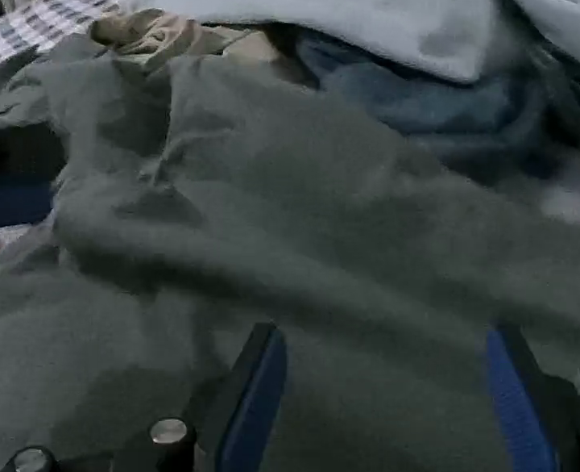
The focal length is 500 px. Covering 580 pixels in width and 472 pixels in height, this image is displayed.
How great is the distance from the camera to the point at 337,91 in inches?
10.76

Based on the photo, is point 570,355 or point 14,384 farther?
point 14,384

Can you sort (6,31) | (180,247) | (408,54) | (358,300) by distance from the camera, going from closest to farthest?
(358,300) < (180,247) < (408,54) < (6,31)

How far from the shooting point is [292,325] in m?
0.209

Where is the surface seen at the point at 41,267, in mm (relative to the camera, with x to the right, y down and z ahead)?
(-150, 20, 271)

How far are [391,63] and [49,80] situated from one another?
0.928 ft

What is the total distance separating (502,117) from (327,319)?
0.146 meters

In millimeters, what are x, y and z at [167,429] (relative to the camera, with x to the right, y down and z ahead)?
(-22, 33, 81)

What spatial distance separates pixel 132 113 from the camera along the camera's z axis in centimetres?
34.6

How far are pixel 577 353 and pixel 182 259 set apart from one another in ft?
0.610

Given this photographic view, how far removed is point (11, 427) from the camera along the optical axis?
0.669 ft

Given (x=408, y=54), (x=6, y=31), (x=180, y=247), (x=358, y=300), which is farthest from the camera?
(x=6, y=31)

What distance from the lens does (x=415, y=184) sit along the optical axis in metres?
0.235

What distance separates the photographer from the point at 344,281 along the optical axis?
0.707ft

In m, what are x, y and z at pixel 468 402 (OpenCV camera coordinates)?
(0.067, 0.066, 0.177)

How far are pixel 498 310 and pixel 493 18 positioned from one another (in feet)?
0.557

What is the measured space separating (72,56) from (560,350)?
42.7 cm

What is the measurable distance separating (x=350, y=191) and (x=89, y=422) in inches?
6.57

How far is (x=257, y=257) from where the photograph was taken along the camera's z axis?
9.13 inches

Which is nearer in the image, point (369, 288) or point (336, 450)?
point (336, 450)

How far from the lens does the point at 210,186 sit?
27.3 centimetres

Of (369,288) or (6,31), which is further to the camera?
(6,31)

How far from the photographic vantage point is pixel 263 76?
0.960 feet
